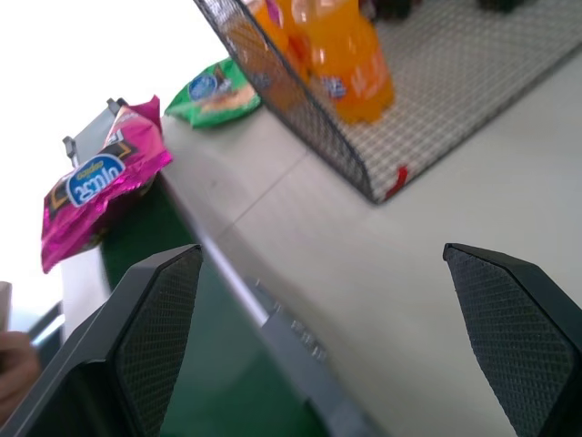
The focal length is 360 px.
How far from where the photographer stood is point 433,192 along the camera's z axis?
27.7cm

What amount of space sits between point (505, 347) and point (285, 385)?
11.8 centimetres

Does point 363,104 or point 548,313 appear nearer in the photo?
point 548,313

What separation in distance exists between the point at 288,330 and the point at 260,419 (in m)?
0.04

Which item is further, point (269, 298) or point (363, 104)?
point (363, 104)

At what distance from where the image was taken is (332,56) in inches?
12.17

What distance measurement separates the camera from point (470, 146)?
28.3cm

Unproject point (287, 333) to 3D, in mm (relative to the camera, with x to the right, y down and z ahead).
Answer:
(-1, 59, 187)

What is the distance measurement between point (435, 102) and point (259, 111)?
9.56 inches

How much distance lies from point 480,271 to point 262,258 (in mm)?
257

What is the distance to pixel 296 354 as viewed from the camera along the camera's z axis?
17.6cm

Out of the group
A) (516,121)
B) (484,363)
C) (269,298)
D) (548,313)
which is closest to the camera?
(548,313)

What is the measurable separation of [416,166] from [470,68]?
0.12m

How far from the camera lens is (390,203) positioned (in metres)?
0.29

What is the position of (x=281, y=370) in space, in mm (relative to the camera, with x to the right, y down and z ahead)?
(-4, 74, 176)

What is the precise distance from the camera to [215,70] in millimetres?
579

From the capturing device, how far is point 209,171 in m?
0.47

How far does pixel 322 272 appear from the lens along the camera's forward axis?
287mm

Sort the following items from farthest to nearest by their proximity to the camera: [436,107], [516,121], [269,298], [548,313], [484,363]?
[436,107] → [516,121] → [269,298] → [484,363] → [548,313]

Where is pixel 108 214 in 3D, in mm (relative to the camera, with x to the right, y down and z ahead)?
(-167, -6, 330)

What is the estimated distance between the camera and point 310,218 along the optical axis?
1.081ft

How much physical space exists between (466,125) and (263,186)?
0.21m

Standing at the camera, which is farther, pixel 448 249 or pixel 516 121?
pixel 516 121
